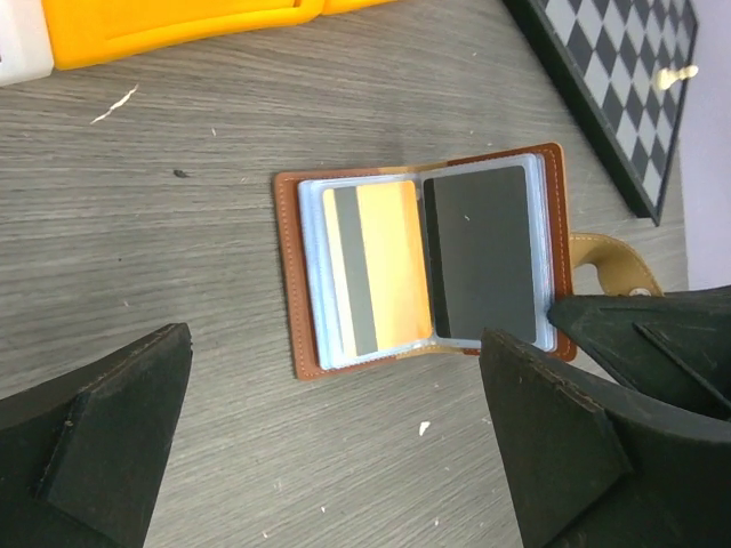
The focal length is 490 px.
nearest pick (pixel (615, 499), pixel (147, 304)) ... pixel (615, 499)
pixel (533, 505) z-depth (centimeters) ... 11.0
pixel (611, 369) vs pixel (394, 409) nearer ... pixel (611, 369)
less depth (pixel (328, 396) vs pixel (480, 422)) ... pixel (328, 396)
pixel (480, 422) to pixel (328, 396) straight line (centimeters) ... 13.7
